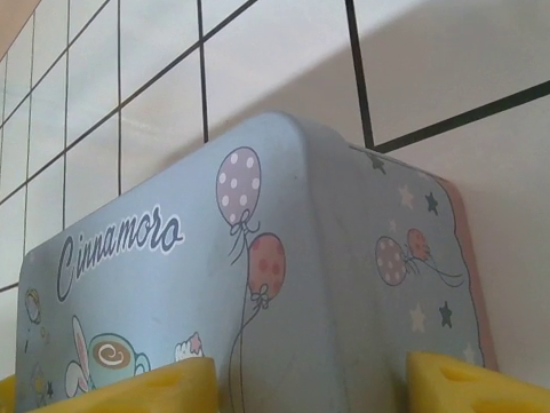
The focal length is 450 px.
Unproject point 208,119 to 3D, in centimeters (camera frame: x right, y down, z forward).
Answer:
(-3.5, -4.6, 24.4)

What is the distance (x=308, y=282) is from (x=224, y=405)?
3.3cm

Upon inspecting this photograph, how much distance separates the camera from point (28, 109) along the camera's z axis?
1.604 ft

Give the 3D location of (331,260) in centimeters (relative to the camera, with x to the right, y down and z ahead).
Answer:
(1.0, 1.0, 8.1)

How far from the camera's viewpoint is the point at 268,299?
3.40 inches

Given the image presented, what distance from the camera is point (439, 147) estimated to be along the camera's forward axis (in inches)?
5.77

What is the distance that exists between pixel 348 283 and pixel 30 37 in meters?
0.552

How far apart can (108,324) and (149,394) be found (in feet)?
0.211

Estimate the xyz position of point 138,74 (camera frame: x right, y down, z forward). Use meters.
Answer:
(-0.092, -0.089, 0.310)

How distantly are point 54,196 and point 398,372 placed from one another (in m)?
0.385

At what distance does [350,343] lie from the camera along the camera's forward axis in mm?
77

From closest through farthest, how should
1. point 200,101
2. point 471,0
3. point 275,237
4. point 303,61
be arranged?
point 275,237, point 471,0, point 303,61, point 200,101

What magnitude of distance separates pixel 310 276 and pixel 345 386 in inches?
0.76

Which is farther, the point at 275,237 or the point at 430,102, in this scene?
the point at 430,102

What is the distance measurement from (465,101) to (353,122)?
0.044 meters

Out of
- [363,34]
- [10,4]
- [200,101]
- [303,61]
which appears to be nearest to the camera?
[363,34]

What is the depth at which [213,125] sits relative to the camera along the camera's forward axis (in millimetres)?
241

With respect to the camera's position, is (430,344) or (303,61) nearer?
(430,344)

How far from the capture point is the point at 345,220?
8.8cm

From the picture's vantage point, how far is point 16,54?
54.7cm

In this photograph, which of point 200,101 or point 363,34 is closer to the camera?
point 363,34

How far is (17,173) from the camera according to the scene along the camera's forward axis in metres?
0.491

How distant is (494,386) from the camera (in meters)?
0.072
